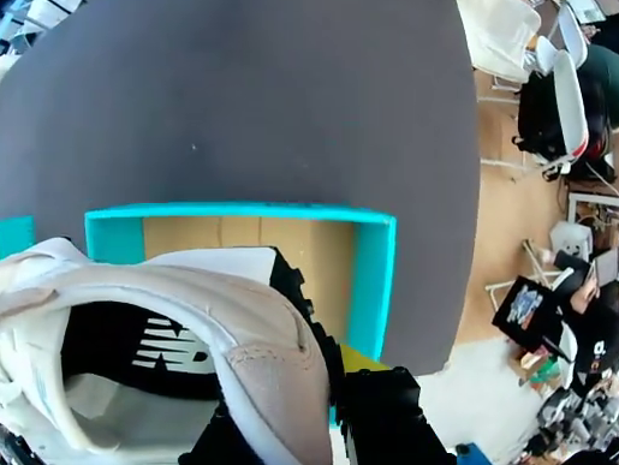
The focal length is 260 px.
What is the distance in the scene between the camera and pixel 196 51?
0.33m

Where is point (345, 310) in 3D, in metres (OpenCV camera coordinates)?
(0.059, 0.129, 0.403)

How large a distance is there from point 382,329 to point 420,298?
18.7 centimetres

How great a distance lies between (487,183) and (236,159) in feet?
4.55

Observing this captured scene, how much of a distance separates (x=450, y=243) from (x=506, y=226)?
1248 mm

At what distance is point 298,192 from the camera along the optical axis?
0.38 meters

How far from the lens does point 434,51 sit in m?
0.35

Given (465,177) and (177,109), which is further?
(465,177)

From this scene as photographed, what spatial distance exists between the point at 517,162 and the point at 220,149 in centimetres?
166.8

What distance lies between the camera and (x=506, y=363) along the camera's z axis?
4.539ft

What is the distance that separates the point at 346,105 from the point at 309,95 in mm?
60

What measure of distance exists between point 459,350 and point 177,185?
1.73m

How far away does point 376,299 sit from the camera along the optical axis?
281mm

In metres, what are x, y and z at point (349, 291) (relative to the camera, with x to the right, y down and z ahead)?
(0.064, 0.095, 0.398)

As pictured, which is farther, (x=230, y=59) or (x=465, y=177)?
(x=465, y=177)

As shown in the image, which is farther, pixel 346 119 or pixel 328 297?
pixel 328 297

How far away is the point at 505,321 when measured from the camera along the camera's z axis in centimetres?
99.6

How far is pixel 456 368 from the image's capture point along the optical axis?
1.34 meters

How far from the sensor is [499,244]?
1223 millimetres

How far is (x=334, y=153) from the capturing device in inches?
14.64

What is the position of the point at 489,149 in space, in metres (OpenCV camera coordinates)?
(1.026, -0.498, 1.139)
